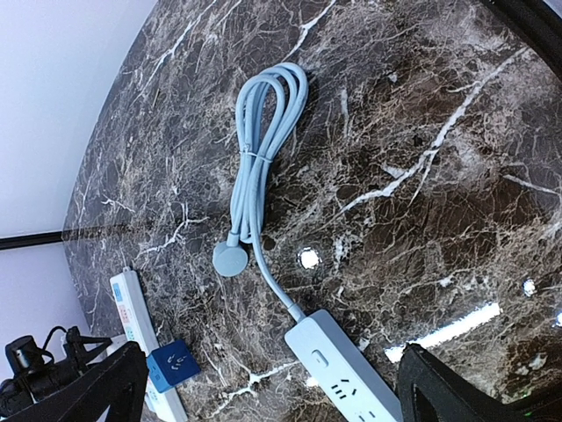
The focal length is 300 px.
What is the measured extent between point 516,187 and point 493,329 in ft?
0.352

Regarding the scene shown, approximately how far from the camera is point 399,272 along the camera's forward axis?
0.733 ft

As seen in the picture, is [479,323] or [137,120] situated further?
[137,120]

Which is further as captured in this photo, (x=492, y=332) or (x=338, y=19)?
(x=338, y=19)

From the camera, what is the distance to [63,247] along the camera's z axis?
863 mm

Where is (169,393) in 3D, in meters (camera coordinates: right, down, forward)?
(-0.184, 0.322, 0.447)

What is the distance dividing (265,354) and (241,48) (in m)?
0.349

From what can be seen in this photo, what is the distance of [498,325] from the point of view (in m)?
0.173

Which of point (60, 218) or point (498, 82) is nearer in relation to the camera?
point (498, 82)

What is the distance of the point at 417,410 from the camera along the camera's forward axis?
0.076 metres

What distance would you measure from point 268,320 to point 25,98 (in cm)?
62.8

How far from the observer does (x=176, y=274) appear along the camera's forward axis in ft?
1.348

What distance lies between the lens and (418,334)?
0.214 meters

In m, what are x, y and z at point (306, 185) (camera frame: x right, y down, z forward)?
(0.031, -0.024, 0.270)

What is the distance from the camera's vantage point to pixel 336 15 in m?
0.232

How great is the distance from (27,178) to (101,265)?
0.336 metres

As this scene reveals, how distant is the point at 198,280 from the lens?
379mm

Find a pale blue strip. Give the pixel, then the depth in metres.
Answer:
[342, 369], 0.228 metres
